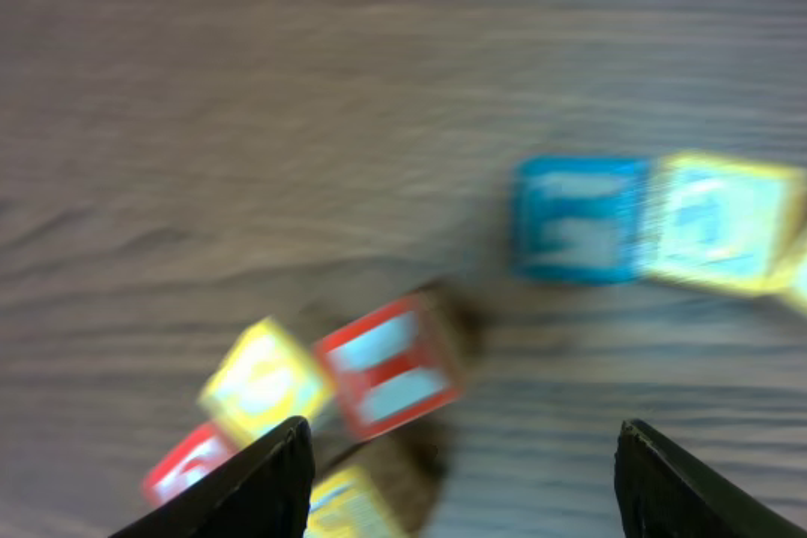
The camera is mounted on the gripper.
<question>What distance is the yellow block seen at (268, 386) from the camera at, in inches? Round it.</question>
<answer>Approx. 5 in.</answer>
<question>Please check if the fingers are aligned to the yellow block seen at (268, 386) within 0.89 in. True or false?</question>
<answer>False.</answer>
